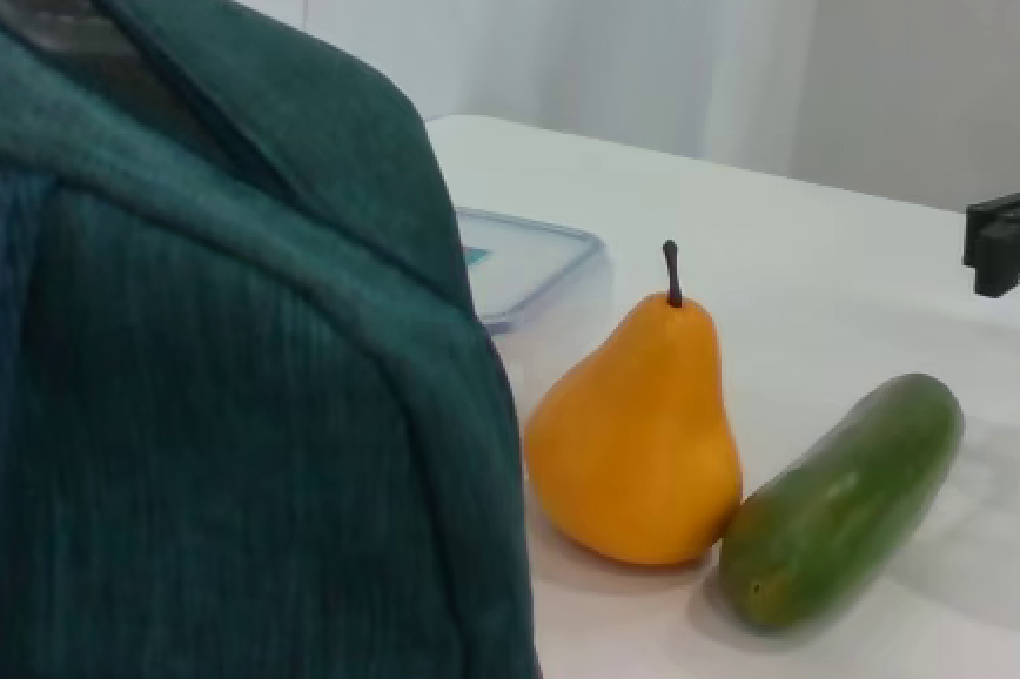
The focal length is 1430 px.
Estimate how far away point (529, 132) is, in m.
0.980
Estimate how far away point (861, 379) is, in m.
0.589
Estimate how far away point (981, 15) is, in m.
1.539
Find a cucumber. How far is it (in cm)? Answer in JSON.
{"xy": [809, 541], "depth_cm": 39.9}
